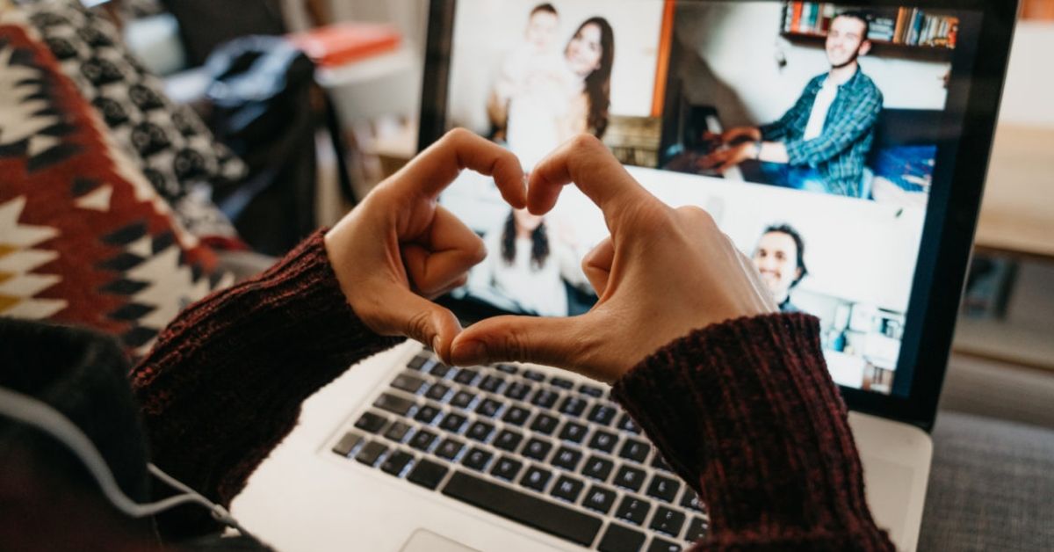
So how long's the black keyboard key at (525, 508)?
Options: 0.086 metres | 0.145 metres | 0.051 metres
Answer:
0.086 metres
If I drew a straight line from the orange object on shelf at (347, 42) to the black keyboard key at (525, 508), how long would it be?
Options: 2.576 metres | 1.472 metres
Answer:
1.472 metres
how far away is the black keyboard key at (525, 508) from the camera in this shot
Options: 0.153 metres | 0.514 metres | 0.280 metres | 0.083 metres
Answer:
0.514 metres
